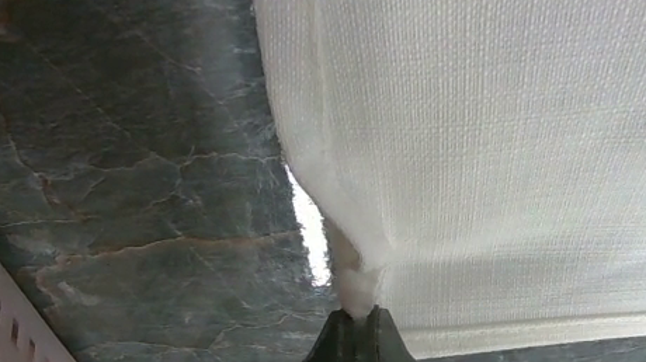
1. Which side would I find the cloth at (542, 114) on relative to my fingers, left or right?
It's right for the cloth at (542, 114).
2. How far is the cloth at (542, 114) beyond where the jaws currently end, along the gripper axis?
That'd be 0.5in.
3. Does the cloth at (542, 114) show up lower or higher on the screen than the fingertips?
The cloth at (542, 114) is higher in the image.
